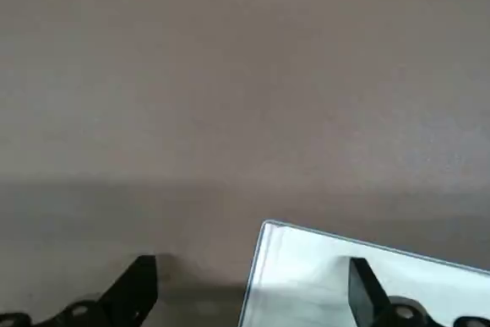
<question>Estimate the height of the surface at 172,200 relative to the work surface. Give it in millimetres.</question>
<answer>It's 0 mm up.</answer>
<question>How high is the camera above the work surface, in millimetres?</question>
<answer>The camera is at 154 mm.</answer>
